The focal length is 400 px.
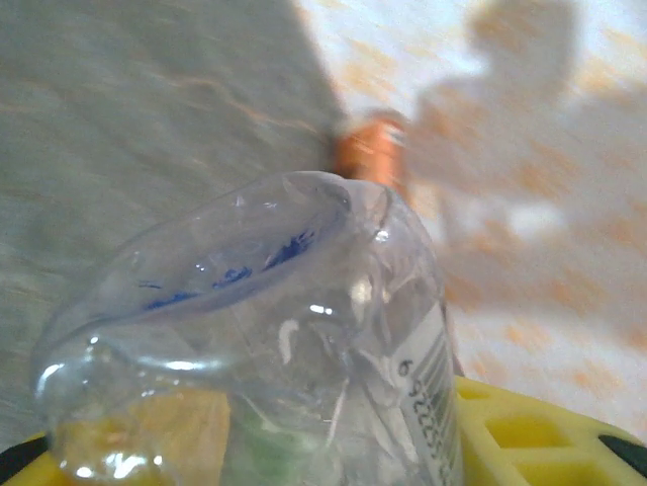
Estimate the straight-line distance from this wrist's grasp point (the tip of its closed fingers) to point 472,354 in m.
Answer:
0.519

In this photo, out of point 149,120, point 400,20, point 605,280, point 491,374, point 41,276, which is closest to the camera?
point 41,276

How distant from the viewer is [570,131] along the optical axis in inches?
12.88

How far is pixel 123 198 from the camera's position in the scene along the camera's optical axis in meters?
0.232

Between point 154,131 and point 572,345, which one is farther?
point 572,345

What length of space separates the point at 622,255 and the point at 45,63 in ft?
1.539

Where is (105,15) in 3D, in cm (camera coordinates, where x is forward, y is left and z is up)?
(23.3, 12.6, 13.5)

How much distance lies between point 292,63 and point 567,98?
0.755 ft

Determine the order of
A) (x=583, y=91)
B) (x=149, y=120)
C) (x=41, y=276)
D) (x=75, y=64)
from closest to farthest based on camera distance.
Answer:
(x=41, y=276)
(x=75, y=64)
(x=149, y=120)
(x=583, y=91)

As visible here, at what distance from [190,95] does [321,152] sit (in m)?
0.137

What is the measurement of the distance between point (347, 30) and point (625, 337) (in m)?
0.425

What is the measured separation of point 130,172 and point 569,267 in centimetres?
40.9

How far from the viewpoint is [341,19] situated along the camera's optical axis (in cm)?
36.1

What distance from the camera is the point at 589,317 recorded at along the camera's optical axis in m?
0.425

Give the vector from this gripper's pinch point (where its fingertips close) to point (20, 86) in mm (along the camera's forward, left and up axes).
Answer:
(105, 151, 114)

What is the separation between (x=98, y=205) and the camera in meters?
0.221

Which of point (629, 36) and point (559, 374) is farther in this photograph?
point (559, 374)

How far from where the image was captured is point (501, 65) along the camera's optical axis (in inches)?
12.69

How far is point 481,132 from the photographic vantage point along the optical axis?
36.3 centimetres

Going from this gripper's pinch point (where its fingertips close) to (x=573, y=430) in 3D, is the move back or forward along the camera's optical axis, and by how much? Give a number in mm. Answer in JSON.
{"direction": "back", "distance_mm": 31}

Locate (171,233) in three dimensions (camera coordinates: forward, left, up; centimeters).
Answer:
(24.2, 9.0, 0.6)

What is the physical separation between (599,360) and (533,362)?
0.074m

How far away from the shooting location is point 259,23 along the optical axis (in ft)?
1.071

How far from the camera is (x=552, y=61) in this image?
30.5cm

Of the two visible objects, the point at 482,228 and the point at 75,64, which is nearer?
the point at 75,64

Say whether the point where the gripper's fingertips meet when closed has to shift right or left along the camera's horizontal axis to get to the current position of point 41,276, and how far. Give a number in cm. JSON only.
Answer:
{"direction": "left", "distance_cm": 14.0}

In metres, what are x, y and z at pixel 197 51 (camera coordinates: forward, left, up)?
(0.279, 0.086, 0.136)
